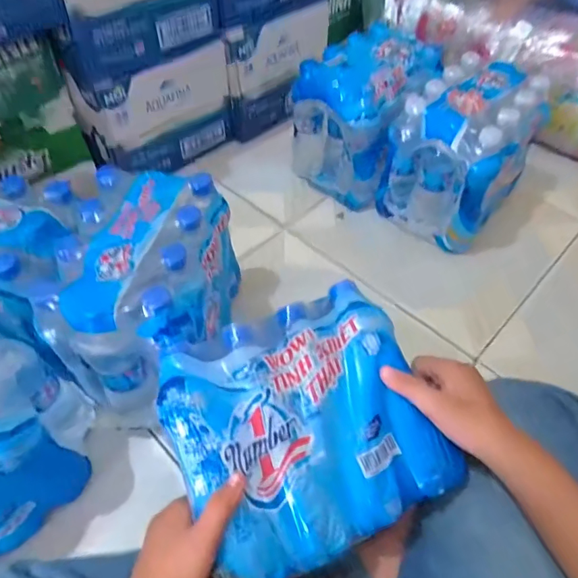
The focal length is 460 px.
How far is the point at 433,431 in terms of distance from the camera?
0.431 m

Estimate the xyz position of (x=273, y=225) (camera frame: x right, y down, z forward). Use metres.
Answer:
(-0.029, -0.121, 0.880)

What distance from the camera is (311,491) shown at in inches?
15.84

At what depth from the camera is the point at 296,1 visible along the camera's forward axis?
918 mm

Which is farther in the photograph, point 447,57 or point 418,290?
point 447,57

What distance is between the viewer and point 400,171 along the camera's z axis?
780mm

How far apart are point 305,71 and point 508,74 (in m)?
0.336

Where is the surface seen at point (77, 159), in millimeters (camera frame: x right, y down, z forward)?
(-384, -236, 835)

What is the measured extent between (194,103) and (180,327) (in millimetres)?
552

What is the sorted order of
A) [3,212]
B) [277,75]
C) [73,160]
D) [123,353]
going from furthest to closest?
[277,75] > [73,160] > [3,212] > [123,353]

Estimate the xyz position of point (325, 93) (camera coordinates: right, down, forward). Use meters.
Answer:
(0.059, -0.321, 0.757)

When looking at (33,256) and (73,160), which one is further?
(73,160)

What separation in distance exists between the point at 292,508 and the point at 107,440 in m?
0.312

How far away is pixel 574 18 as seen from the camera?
93.4cm

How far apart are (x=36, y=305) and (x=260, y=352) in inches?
9.66

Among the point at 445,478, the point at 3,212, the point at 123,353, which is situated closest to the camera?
the point at 445,478

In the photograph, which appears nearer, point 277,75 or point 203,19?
point 203,19

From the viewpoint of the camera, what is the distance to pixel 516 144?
2.368 feet

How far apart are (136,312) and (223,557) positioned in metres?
0.244

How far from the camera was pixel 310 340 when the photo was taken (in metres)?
0.449

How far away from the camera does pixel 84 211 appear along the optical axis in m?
0.576

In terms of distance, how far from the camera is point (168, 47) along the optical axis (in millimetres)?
787

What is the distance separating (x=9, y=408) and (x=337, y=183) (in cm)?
64.2
